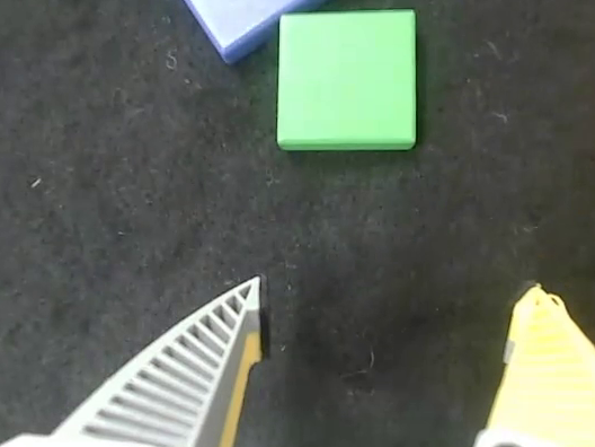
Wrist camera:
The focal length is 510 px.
true distance pixel x=434, y=207 to pixel x=239, y=204:
0.05 metres.
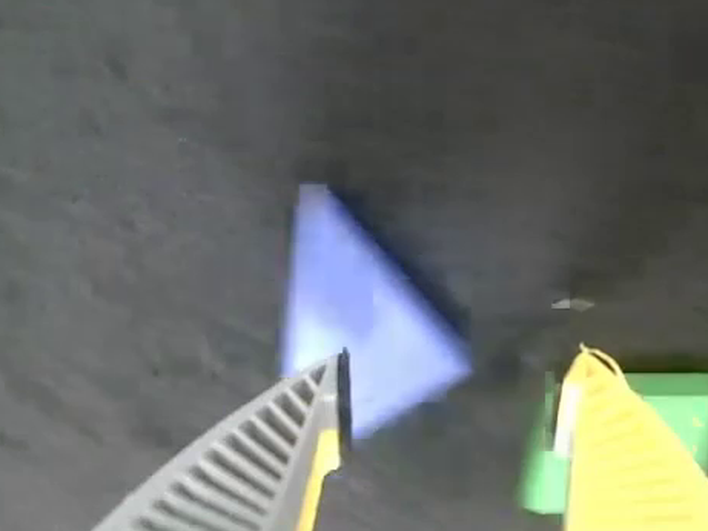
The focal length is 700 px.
true distance pixel x=221, y=0 to pixel x=85, y=465:
0.10 metres.
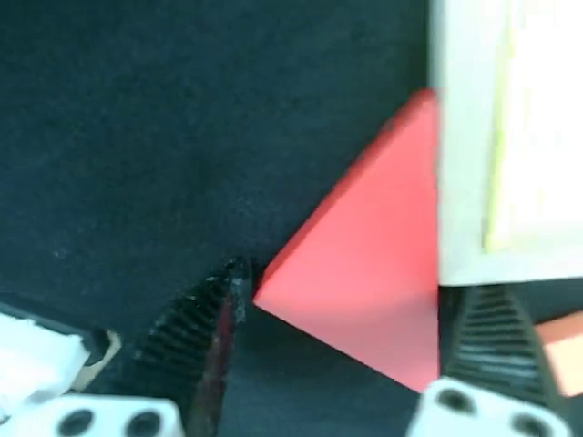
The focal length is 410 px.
true distance pixel x=243, y=76 to pixel x=126, y=133:
0.03 metres.
